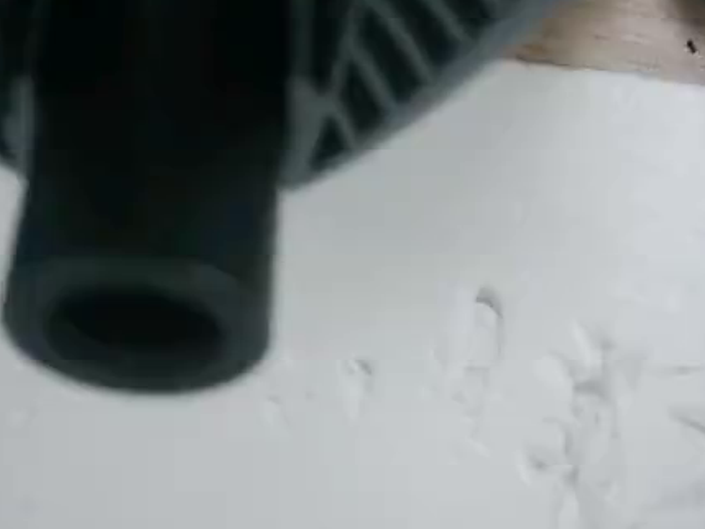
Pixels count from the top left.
What distance separates the surface at (276, 457) from the camera? A rough figure will do.

about 9 inches

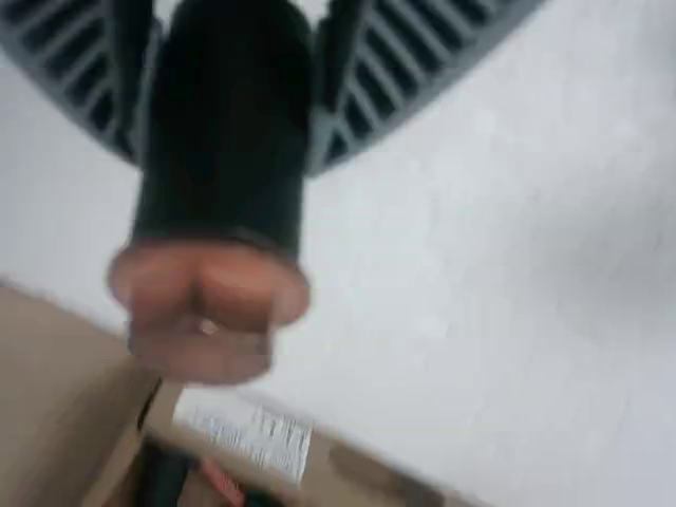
What distance separates the sleeve at (222, 181) from the camera? A rough figure will do.

about 4 inches

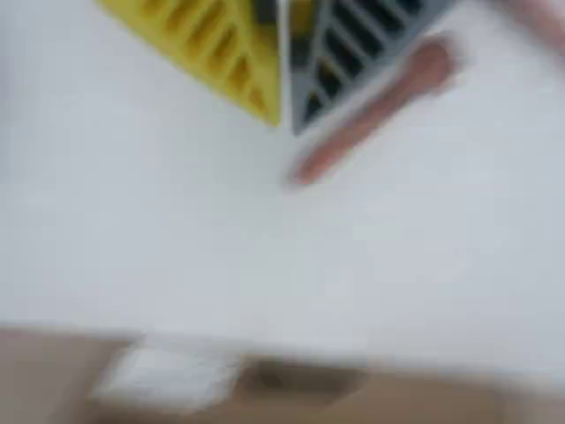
What distance separates the surface at (39, 283) from the camera? A rough figure will do.

about 11 inches

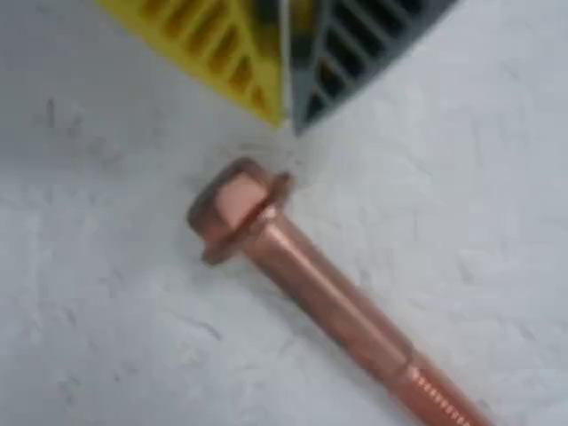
What distance separates the surface at (22, 379) from the camera? A rough figure will do.

about 6 inches

